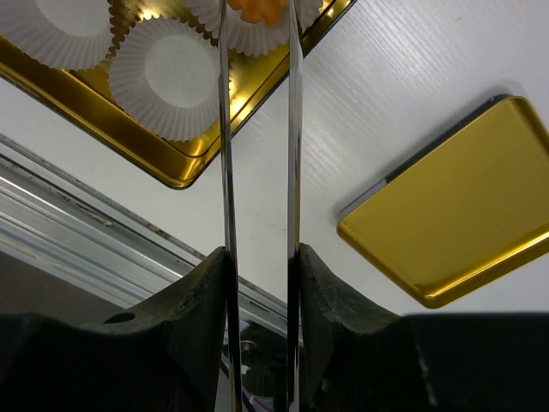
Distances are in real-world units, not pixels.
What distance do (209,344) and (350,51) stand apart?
0.696ft

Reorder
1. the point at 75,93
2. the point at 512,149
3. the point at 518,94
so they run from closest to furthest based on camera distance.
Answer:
the point at 75,93 → the point at 518,94 → the point at 512,149

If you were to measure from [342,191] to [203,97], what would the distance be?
0.14 metres

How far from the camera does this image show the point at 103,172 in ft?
0.95

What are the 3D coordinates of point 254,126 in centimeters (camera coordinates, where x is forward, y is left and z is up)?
(26.3, 1.7, 6.4)

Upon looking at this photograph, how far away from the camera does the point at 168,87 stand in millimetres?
236

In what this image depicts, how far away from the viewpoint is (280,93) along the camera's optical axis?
0.25 metres

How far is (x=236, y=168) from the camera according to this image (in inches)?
11.25

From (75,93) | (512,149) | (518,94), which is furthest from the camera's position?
(512,149)

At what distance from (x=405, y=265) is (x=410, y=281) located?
1.05 inches

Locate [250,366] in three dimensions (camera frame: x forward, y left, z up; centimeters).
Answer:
(45.4, 3.5, -21.2)

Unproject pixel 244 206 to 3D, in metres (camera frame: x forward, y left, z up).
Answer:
(0.308, 0.028, 0.002)

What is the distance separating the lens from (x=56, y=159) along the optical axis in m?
0.28

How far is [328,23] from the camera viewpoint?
0.20m

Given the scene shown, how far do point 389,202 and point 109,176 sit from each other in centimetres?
24.6

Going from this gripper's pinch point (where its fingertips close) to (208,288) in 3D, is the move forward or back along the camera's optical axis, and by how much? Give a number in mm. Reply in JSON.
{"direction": "back", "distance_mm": 53}

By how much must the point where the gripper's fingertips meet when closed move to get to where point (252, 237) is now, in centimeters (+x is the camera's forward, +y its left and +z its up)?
(18.1, 1.8, -0.9)

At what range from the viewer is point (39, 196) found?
304 millimetres

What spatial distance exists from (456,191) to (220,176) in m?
0.21

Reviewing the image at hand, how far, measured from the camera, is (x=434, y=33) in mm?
224

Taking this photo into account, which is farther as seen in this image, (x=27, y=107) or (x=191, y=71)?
(x=27, y=107)

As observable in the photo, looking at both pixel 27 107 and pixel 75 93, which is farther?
pixel 27 107

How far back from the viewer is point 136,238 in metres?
0.33

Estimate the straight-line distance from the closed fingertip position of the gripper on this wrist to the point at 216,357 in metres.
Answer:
0.06

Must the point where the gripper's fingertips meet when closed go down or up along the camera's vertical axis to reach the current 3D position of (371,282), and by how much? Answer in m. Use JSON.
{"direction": "down", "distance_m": 0.061}

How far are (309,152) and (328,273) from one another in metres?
0.18

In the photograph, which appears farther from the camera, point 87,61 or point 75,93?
point 75,93
